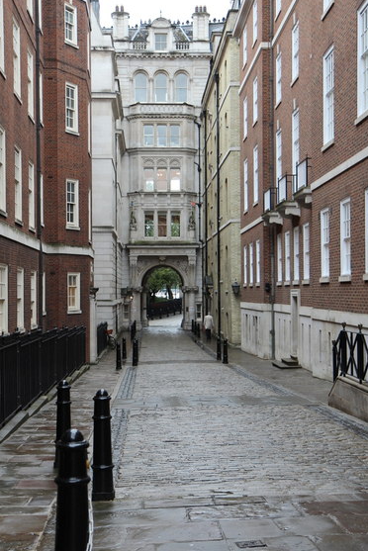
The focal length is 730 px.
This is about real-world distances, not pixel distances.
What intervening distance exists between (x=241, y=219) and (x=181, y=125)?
24642 millimetres

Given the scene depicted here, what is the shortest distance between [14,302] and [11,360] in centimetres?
879

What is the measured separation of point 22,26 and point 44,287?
904 cm

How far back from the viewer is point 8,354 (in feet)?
35.7

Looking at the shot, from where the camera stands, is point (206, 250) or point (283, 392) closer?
point (283, 392)

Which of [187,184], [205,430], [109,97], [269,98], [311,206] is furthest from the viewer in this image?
[187,184]

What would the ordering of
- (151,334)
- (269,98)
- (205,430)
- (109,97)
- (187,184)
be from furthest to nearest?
(187,184) → (151,334) → (109,97) → (269,98) → (205,430)

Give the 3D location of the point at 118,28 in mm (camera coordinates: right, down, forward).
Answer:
(-5463, -20540, 60364)

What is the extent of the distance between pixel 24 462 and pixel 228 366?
1751cm

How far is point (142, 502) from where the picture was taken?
256 inches

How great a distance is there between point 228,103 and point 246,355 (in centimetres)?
1519

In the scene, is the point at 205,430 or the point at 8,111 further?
the point at 8,111

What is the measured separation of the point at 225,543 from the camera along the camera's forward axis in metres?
5.26

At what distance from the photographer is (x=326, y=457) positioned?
868 cm

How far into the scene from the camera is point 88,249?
2848 centimetres

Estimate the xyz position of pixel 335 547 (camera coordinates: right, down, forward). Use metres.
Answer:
(1.06, 1.90, 5.14)

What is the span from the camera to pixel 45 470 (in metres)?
7.92

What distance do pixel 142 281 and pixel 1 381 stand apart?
168 ft

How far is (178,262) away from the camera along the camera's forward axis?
58.1 m

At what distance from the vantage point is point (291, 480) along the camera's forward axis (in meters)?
7.46

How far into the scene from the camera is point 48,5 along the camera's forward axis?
2610cm

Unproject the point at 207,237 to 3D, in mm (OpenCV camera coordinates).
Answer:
(1653, -2675, 51918)

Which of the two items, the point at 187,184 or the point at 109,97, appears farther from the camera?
the point at 187,184
